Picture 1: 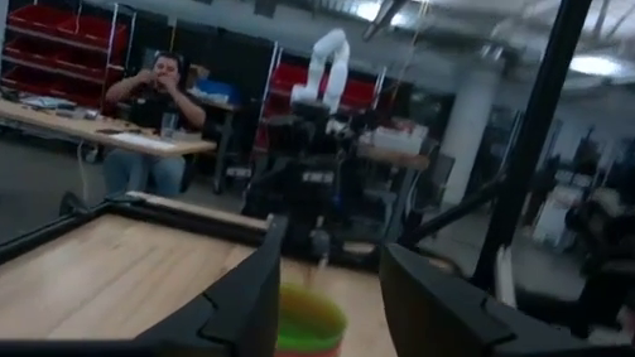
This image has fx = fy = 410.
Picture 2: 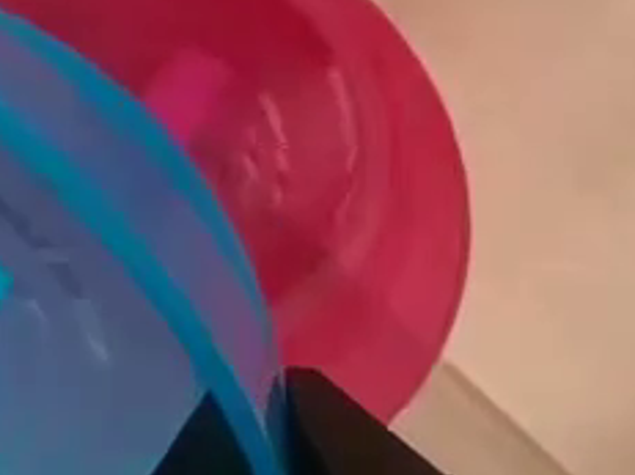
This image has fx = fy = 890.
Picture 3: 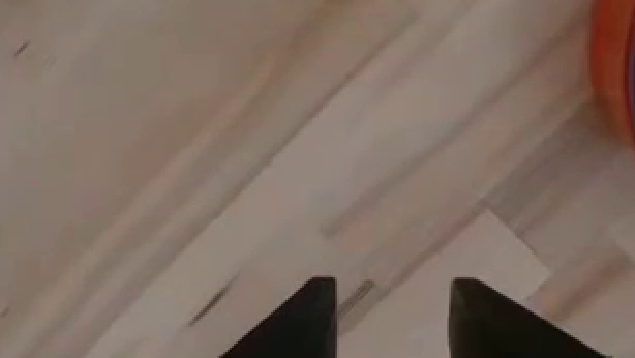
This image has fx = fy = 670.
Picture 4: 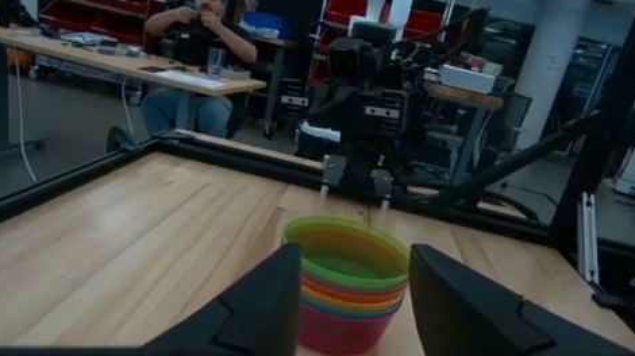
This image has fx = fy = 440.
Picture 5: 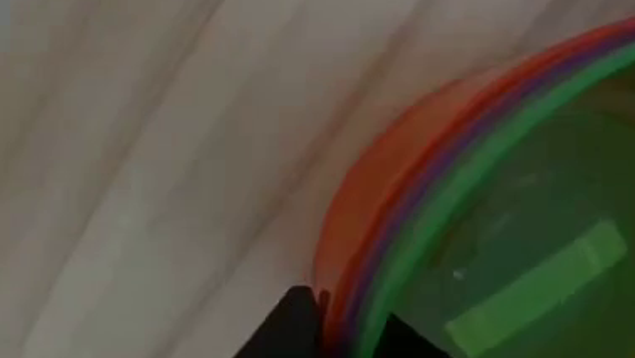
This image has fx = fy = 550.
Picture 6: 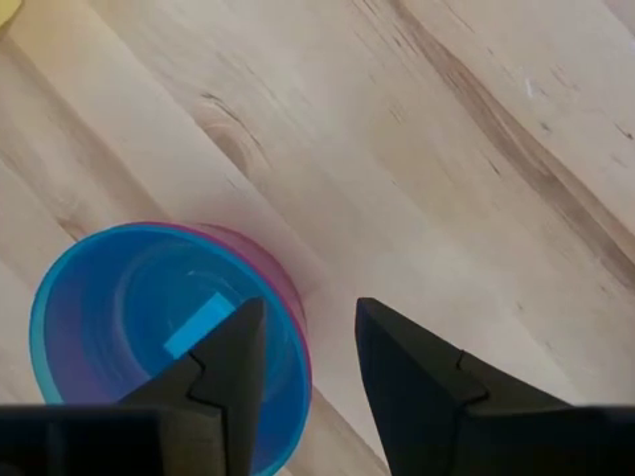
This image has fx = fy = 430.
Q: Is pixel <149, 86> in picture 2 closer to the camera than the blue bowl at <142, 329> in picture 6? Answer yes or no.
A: yes
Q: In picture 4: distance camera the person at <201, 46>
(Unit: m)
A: 2.6 metres
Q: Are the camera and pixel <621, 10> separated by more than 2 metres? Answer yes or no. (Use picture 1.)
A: yes
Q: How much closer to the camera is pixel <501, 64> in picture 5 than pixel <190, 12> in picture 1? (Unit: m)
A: 4.5 metres
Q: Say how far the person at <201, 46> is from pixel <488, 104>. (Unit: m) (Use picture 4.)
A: 1.7 metres
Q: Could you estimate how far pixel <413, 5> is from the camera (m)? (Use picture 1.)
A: 4.7 metres
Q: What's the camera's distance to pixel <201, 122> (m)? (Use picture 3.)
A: 0.2 metres
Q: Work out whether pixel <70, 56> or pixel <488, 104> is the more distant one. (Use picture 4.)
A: pixel <488, 104>
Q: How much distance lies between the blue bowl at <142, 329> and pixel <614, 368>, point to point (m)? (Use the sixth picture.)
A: 0.2 metres
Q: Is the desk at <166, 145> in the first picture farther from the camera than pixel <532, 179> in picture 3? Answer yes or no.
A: yes
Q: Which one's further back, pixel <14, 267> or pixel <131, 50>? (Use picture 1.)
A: pixel <131, 50>
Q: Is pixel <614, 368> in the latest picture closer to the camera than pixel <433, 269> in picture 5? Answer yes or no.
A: no
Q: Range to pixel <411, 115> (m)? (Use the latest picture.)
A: 0.2 metres
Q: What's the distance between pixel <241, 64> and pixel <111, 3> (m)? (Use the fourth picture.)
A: 2.2 metres
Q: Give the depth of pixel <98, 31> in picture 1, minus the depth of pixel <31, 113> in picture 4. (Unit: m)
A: 0.6 metres
